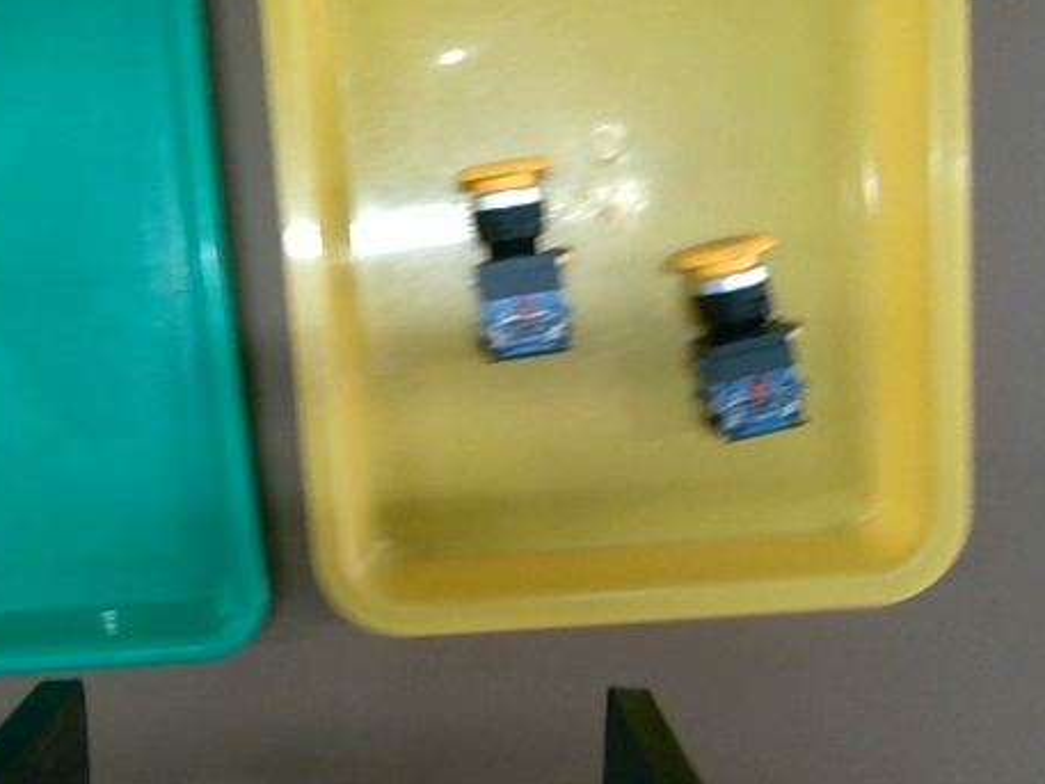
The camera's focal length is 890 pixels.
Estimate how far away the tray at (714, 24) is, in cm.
34.9
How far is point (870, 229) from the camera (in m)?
0.365
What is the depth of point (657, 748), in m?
0.125
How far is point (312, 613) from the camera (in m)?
0.397
